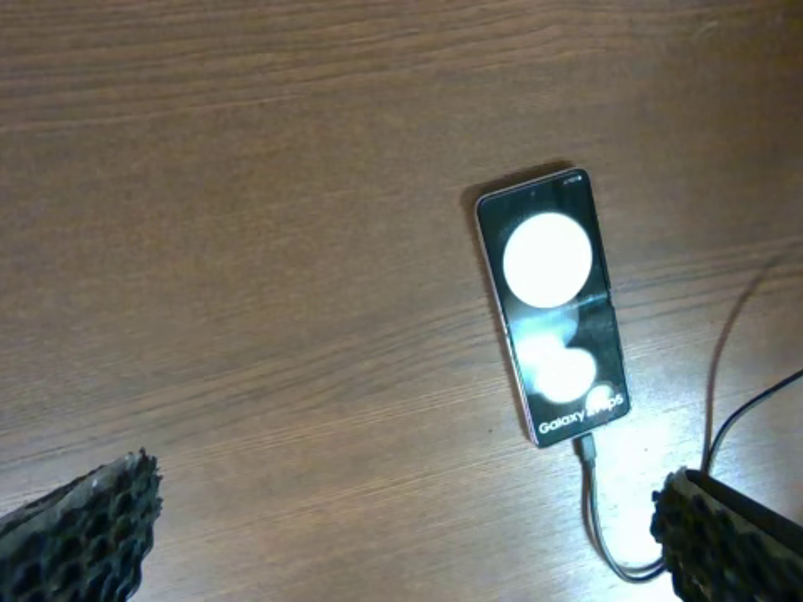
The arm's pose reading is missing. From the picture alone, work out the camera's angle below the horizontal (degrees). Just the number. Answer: 75
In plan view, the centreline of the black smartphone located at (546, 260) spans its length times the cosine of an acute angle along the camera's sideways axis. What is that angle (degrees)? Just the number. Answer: 74
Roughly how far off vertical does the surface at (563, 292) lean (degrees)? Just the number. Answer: 88
